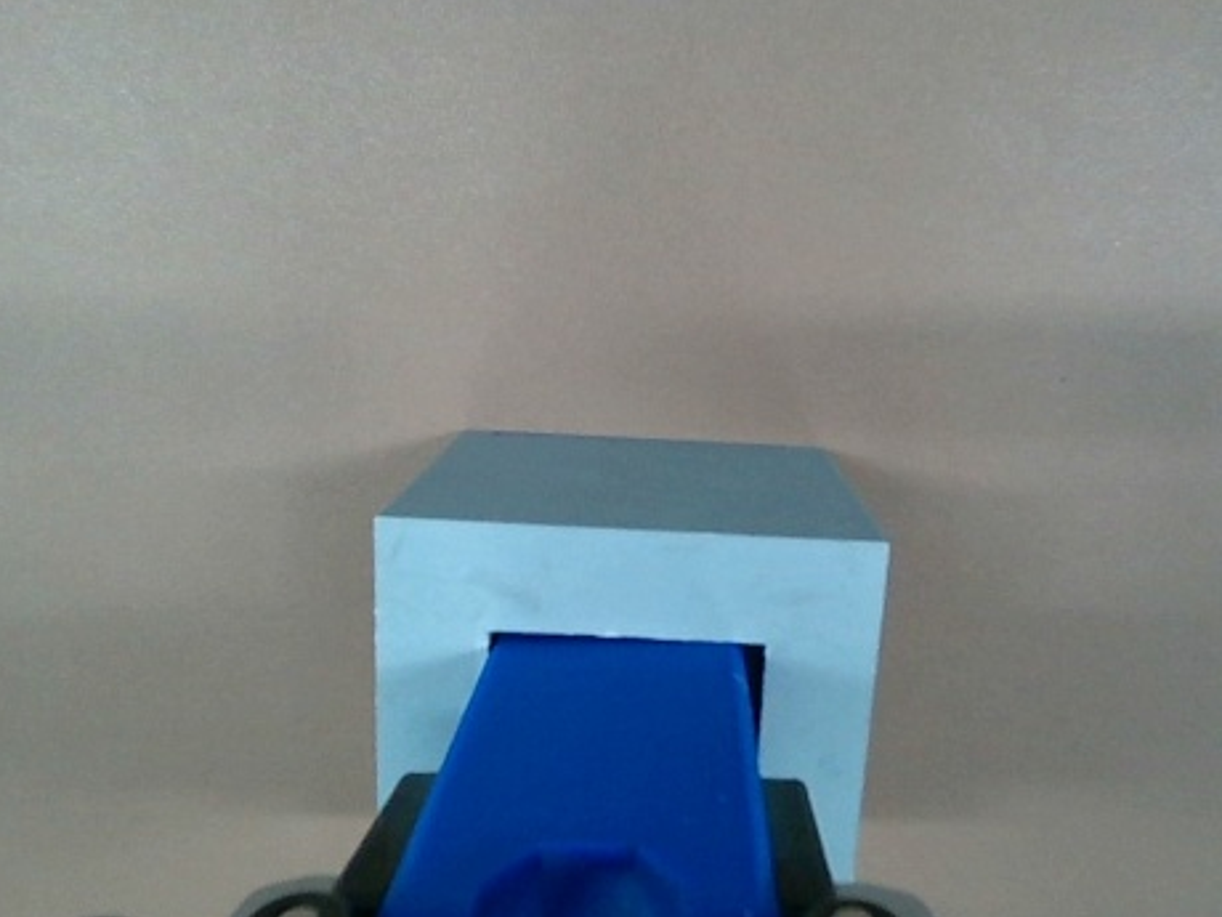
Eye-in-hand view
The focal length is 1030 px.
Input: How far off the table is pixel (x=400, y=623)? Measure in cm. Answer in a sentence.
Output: Its height is 8 centimeters.
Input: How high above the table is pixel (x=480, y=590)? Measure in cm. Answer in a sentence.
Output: Its height is 8 centimeters.
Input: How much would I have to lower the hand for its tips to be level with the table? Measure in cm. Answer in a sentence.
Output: I'd estimate 11 centimeters.
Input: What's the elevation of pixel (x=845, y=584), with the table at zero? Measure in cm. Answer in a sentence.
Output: It's 8 centimeters up.
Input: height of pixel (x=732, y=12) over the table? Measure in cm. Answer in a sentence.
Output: It's 0 centimeters up.
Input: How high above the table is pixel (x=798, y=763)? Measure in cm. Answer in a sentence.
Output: Its height is 8 centimeters.
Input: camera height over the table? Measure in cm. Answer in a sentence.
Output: The camera is at 25 centimeters.
